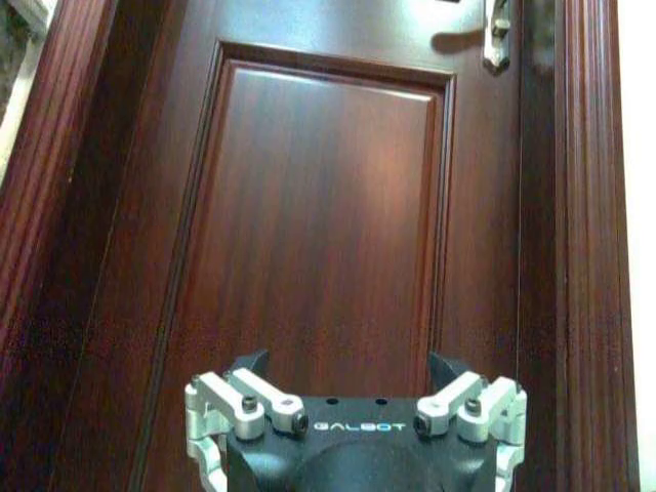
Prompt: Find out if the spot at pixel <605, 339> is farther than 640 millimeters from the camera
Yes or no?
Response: No

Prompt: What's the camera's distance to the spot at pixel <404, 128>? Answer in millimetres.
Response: ~598 millimeters

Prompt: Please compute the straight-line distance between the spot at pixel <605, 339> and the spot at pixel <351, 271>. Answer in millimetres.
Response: ~341 millimeters

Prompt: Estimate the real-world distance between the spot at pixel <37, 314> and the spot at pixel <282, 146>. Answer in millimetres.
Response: ~402 millimeters

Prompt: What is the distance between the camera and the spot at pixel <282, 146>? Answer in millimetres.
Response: ~597 millimeters

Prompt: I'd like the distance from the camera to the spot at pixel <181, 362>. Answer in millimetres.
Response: ~534 millimeters

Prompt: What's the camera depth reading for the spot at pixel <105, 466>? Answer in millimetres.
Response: ~503 millimeters

